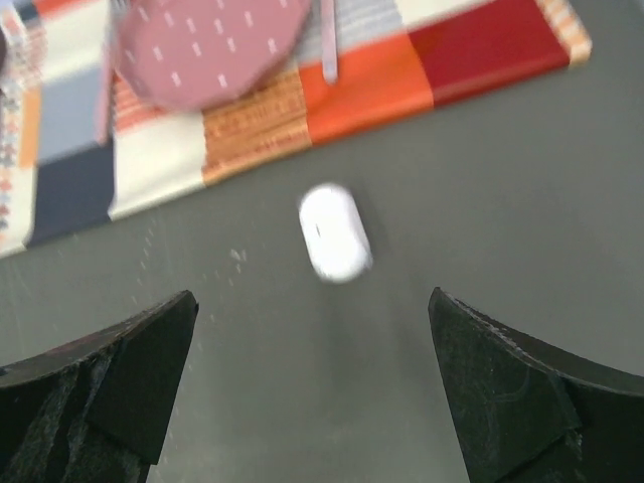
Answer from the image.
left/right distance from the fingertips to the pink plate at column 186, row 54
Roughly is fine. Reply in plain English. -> It's 5 inches to the left.
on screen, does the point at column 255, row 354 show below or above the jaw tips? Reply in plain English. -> In the image, the point at column 255, row 354 is below the jaw tips.
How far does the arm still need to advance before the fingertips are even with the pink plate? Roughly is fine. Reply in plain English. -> 11 inches in the pointing direction.
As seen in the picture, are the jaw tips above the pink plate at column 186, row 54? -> No.
